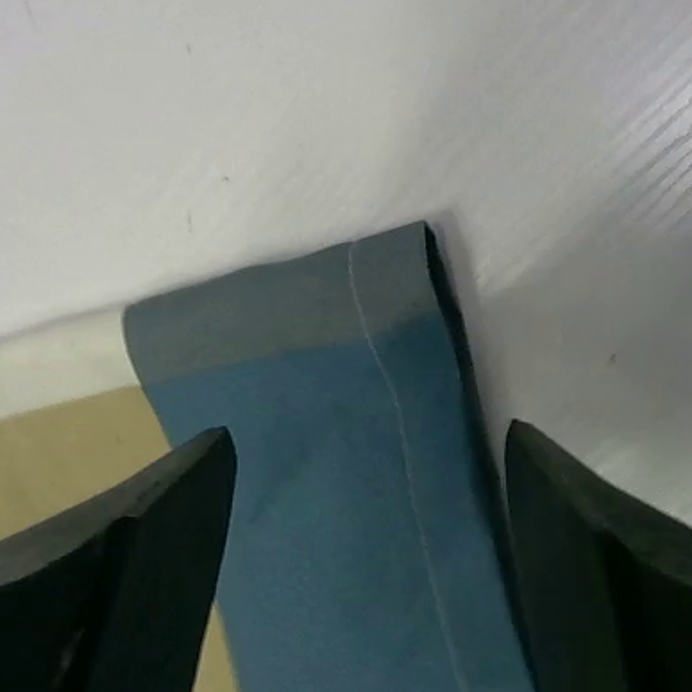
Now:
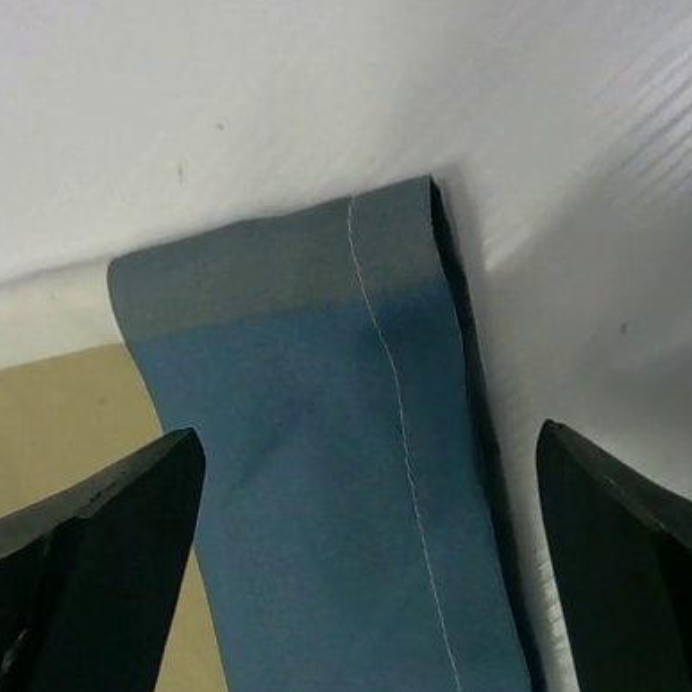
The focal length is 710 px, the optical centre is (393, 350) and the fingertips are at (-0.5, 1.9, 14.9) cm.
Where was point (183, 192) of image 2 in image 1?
[192, 241]
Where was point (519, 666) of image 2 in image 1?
[526, 688]
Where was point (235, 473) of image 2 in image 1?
[249, 507]
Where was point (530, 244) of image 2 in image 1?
[522, 282]
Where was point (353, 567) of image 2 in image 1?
[363, 596]
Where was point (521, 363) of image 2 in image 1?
[517, 393]
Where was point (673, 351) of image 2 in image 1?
[659, 377]
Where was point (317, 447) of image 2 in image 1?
[325, 482]
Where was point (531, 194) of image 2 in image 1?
[521, 234]
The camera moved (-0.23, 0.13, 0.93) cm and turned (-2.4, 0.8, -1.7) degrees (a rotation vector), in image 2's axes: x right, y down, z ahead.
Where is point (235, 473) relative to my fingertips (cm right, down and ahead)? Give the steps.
In image 1: (249, 507)
Lens distortion: small
Corrected for the turn = (249, 507) rotated by (2.4, -0.8, 1.7) degrees = (236, 472)
Shift in x = 236 - 235 = 1 px, too small to triangulate
Depth by eye: about 22.0 cm
Right of the camera = (x - centre x) * depth / focal length = (235 - 393) * 22.0 / 710 = -4.9 cm
Down from the camera = (y - centre y) * depth / focal length = (473 - 350) * 22.0 / 710 = 3.8 cm
Offset = (right, down, depth) - fingertips = (-4.9, 3.8, 22.0) - (-0.5, 1.9, 14.9) = (-4.4, 1.9, 7.1) cm
Between the fingers? no
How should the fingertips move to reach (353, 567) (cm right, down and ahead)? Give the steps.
In image 1: (363, 596)
Lens distortion: small
Corrected for the turn = (363, 596) rotated by (2.4, -0.8, 1.7) degrees = (347, 562)
Shift in x = 347 - 353 = -6 px, too small to triangulate
Depth by eye: about 20.8 cm
Right of the camera = (x - centre x) * depth / focal length = (353 - 393) * 20.8 / 710 = -1.2 cm
Down from the camera = (y - centre y) * depth / focal length = (567 - 350) * 20.8 / 710 = 6.4 cm
Offset = (right, down, depth) - fingertips = (-1.2, 6.4, 20.8) - (-0.5, 1.9, 14.9) = (-0.7, 4.5, 5.9) cm
Between the fingers? no
